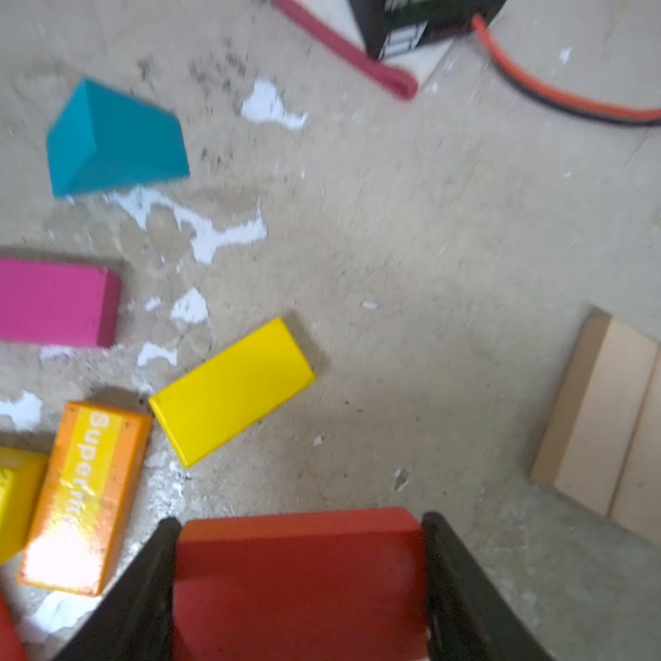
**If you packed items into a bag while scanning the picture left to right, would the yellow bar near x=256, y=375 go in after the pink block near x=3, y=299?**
Yes

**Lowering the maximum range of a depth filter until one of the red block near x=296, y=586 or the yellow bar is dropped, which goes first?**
The yellow bar

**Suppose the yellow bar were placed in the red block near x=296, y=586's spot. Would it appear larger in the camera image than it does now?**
Yes

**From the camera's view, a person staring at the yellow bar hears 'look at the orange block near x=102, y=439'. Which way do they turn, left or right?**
Left

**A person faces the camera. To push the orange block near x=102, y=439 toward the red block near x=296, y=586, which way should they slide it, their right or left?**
Left

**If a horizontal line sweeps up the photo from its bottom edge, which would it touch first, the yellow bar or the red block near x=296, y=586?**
The red block

